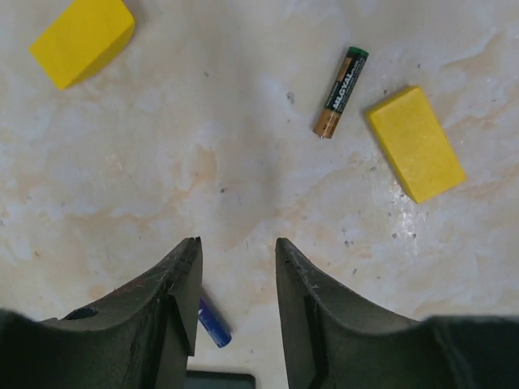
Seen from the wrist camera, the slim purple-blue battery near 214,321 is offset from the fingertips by 15 mm left.
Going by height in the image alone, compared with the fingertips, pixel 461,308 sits lower.
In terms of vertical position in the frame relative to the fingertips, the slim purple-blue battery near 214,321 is further down.
